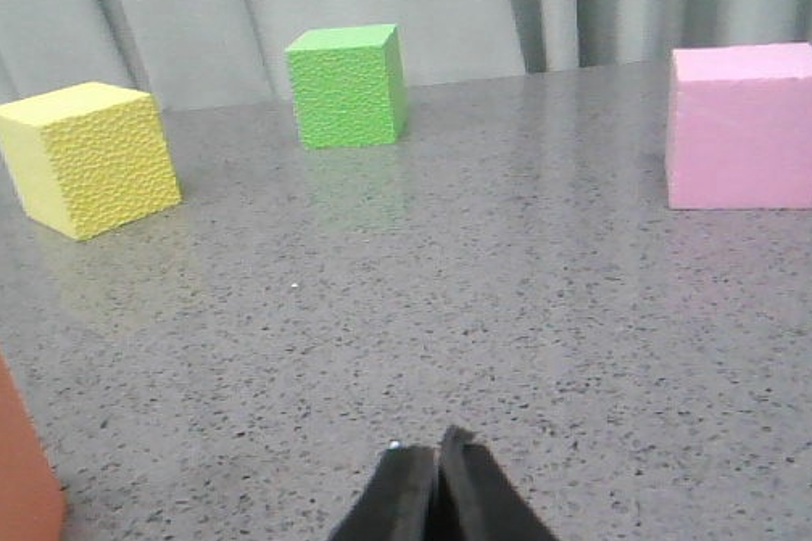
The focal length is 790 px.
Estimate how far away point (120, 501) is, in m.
0.227
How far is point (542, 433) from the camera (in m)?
0.235
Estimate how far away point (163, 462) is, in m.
0.240
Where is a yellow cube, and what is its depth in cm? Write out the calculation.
Location: (84, 148)
Edges: (13, 180), (163, 137)
Size in the image = sqrt((163 - 13)^2 + (180 - 137)^2) = 156 px
True size ≈ 8.3 cm
Distance from the camera = focal length * true size / size in the image = 790 * 8.3 / 156 = 42.0 cm
